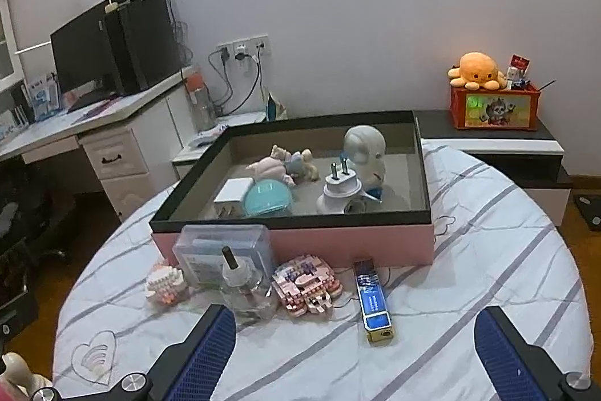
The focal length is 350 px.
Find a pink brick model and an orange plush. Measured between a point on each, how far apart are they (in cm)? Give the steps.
Pink brick model: pixel (307, 284), depth ≈ 28.1 cm
Orange plush: pixel (478, 69), depth ≈ 108.8 cm
Gap in the image plane ≈ 73.5 cm
Depth gap = 108.8 - 28.1 = 80.7 cm
Straight-line distance = √(gap in the image plane² + depth gap²) = √(73.5² + 80.7²) = 109.2 cm
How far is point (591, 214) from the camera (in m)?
1.32
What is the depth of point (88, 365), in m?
0.24
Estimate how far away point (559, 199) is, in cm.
114.6
